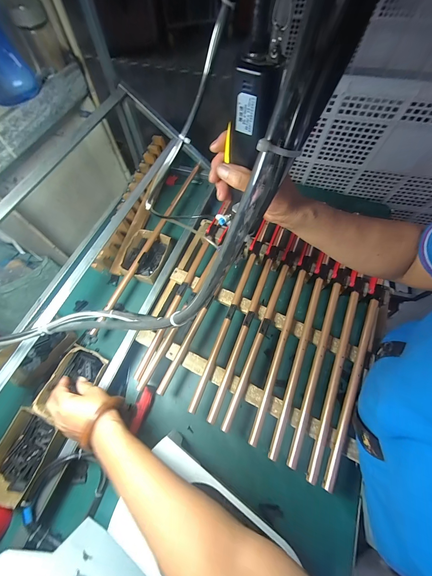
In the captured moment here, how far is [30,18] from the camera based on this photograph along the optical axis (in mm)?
430

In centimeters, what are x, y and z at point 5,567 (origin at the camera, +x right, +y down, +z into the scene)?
(-26.7, 34.7, 30.8)

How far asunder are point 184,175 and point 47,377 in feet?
2.253

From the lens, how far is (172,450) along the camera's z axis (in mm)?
416

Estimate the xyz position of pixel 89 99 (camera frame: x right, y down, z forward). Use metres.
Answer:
(-0.374, -0.554, 0.620)

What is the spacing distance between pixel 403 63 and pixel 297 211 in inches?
51.38

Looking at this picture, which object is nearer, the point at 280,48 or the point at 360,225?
the point at 280,48

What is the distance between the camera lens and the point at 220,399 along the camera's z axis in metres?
0.473

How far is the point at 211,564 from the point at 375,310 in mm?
509

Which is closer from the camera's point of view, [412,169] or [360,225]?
[360,225]

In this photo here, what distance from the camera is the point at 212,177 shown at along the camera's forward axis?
0.914 feet

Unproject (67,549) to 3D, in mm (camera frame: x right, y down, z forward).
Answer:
(-225, 385, 368)

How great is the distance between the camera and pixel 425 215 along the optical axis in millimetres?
900

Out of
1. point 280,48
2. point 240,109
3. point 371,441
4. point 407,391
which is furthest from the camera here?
point 371,441

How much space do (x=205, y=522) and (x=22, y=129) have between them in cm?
76.2

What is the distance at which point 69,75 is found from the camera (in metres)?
0.522

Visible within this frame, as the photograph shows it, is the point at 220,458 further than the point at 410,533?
Yes

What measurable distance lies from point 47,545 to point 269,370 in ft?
1.557

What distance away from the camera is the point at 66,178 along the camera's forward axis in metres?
0.732

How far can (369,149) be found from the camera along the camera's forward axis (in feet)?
2.295

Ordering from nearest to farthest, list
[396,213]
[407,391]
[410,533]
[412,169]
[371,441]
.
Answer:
1. [410,533]
2. [407,391]
3. [371,441]
4. [412,169]
5. [396,213]

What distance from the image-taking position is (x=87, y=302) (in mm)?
606

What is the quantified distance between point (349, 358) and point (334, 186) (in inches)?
24.94
